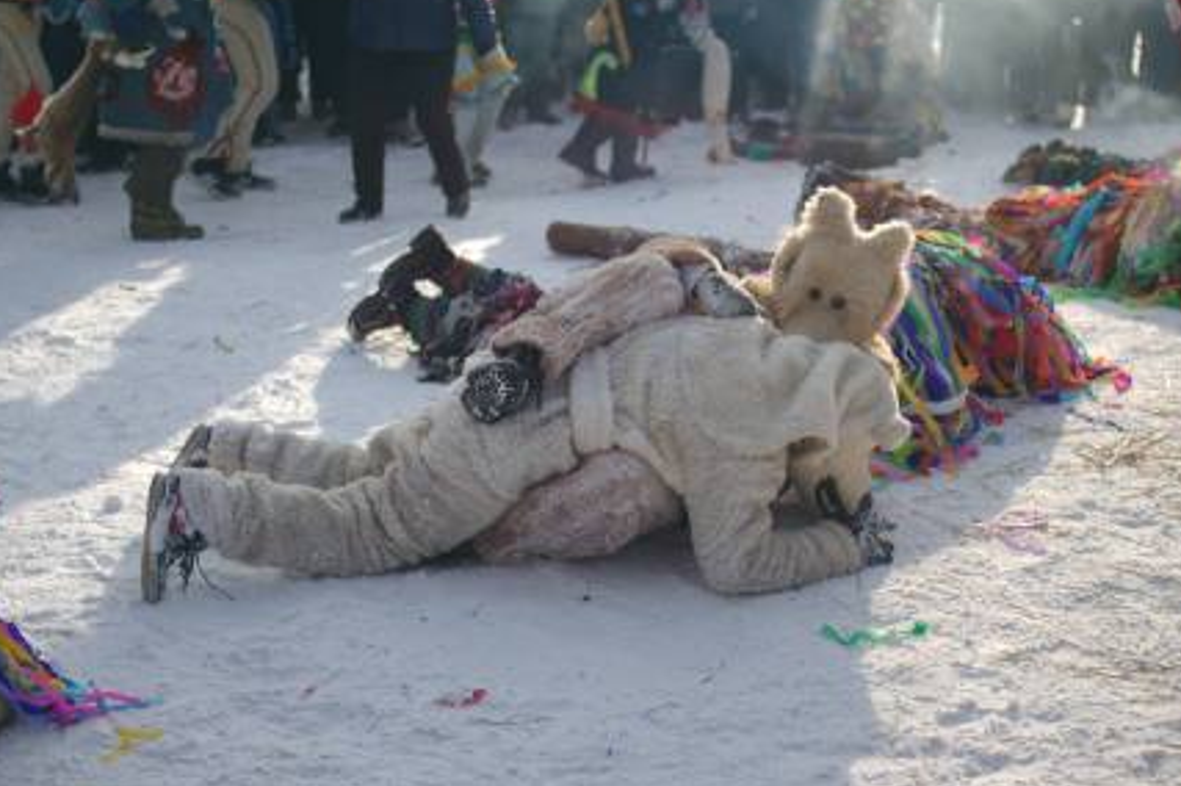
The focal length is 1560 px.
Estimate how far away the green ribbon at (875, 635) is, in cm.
328.1
